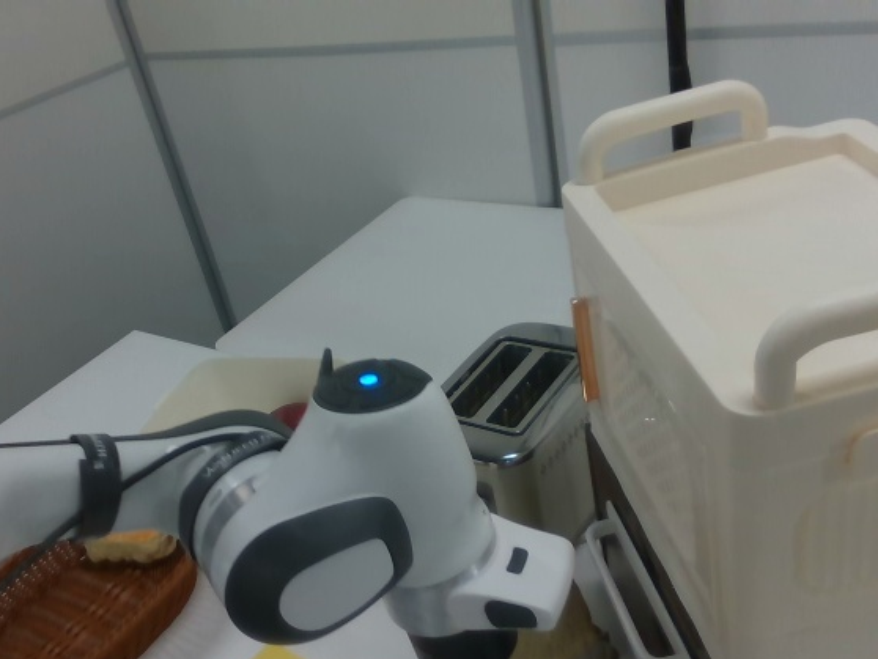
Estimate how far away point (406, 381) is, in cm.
55.2
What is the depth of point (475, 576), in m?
0.60
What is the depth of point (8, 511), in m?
0.53
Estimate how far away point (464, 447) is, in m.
0.58
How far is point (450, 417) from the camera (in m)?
0.56
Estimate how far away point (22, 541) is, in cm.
56.1
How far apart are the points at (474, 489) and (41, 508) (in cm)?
25.9
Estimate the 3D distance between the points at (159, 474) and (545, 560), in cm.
25.1
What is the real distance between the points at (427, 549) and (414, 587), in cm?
3.1
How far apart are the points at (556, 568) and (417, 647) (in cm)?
11.7
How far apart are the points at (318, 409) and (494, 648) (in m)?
0.22
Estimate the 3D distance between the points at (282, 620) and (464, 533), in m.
0.13
